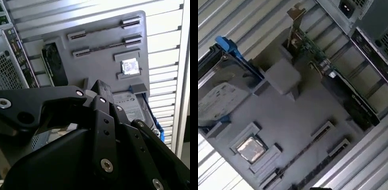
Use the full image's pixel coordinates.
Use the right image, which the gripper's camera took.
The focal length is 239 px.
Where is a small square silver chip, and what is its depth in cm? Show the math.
Location: (251, 149)
Edges: (243, 141), (259, 157)
Span in the image = sqrt((259 - 243)**2 + (157 - 141)**2) = 23 px
Physical span ~ 3.3 cm
Depth = focal length * physical span / span in the image = 239 * 3.3 / 23 = 34.3 cm
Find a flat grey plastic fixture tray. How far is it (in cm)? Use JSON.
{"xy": [299, 116], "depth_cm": 36.9}
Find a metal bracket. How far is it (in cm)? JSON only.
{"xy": [294, 17], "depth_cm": 24.9}
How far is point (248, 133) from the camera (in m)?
0.362
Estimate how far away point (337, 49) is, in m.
0.375
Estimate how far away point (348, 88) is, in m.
0.297
